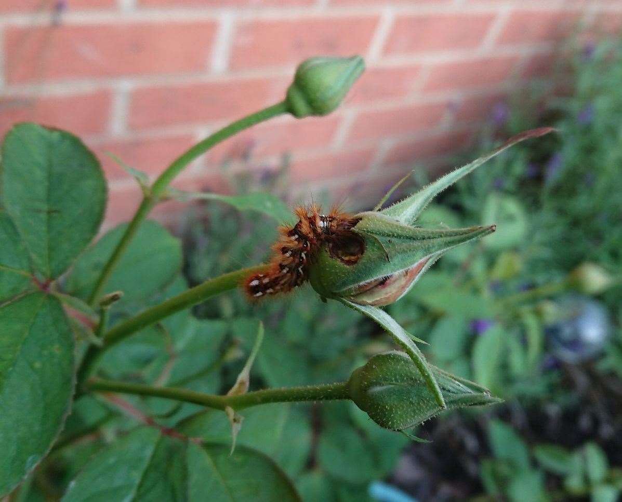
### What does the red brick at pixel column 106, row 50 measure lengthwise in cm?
I'd say 21.0 centimetres.

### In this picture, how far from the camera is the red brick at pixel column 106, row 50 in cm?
Estimated at 94.5 centimetres.

